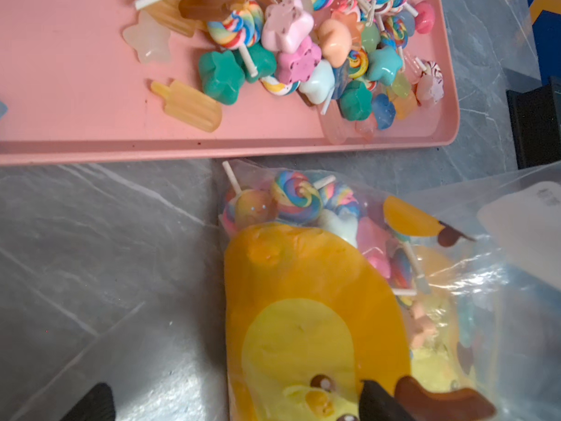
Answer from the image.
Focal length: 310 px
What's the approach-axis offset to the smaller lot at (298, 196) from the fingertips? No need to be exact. Around 6 cm forward.
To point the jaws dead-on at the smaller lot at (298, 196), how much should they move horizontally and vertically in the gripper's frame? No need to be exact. It's 3 cm to the right and 4 cm up.
